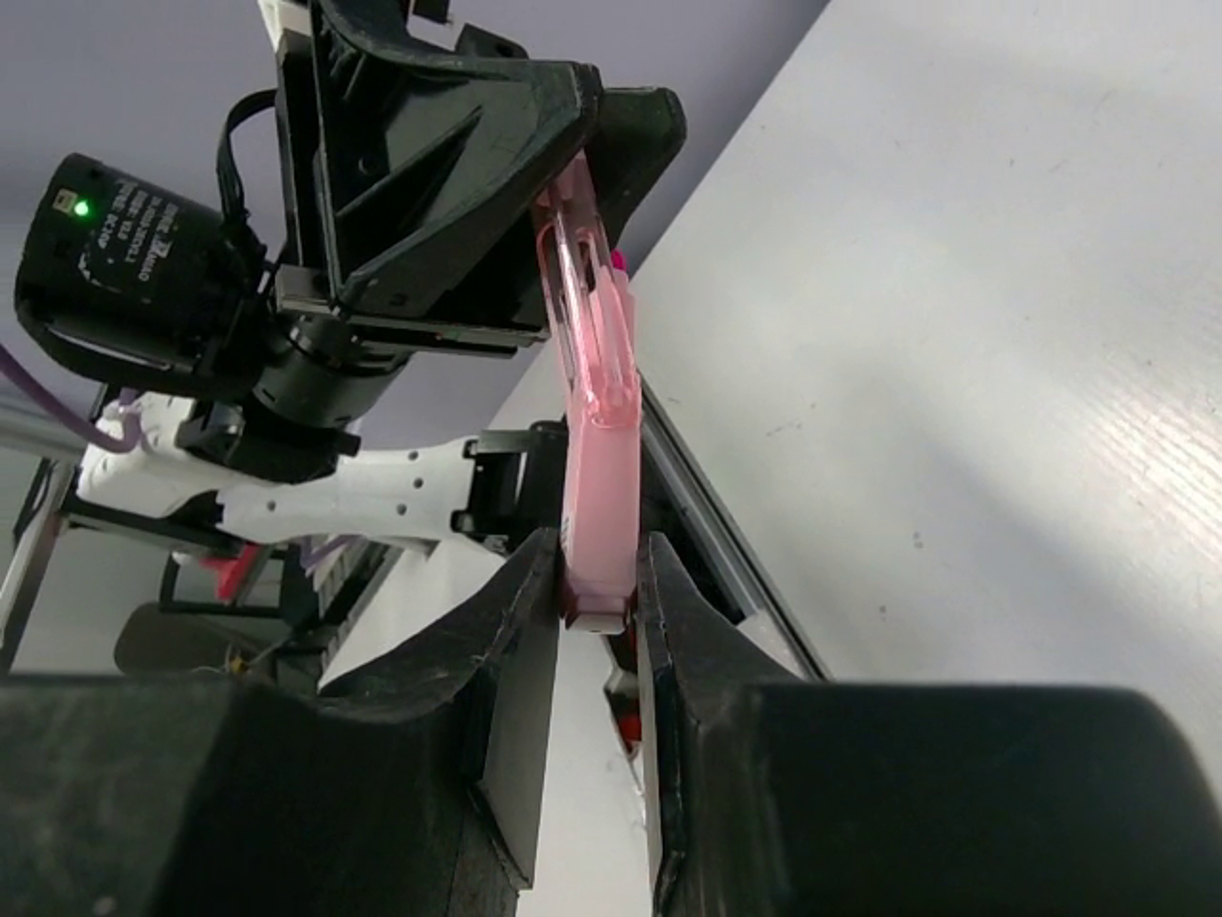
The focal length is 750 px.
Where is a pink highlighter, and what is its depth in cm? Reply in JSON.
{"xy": [587, 295], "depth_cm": 15.1}
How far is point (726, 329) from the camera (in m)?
0.562
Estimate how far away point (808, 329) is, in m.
0.497
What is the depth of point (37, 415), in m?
0.606
